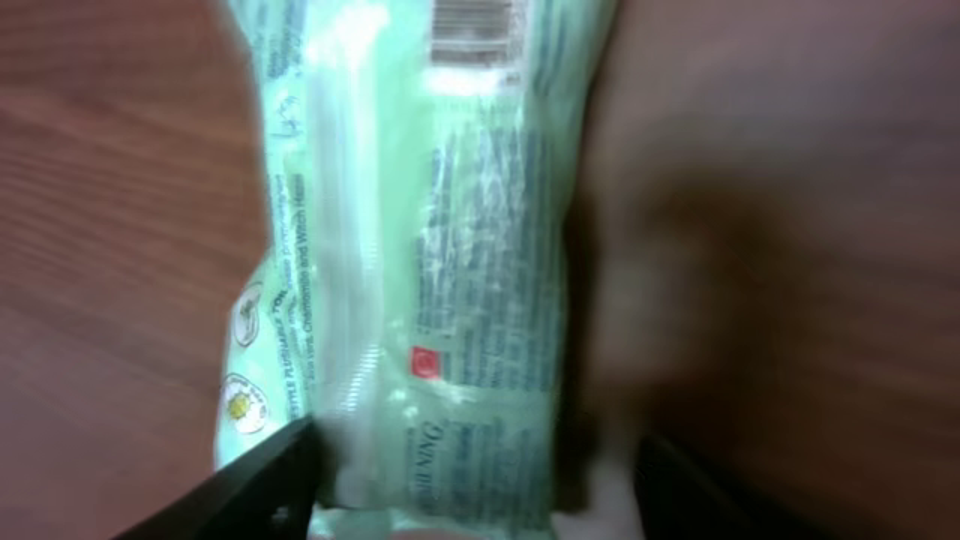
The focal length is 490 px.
Query: Does the distance from the fingertips to the green packet, in a straight line, come to at most 2 cm? Return a boolean.
Result: false
Query: Considering only the image's vertical axis, to reach the barcode, which way does the green packet need to move?
Result: up
Query: Suppose the gripper extends 3 cm forward. Do the fingertips end up short of the point level with the barcode? Return a boolean.
Result: false
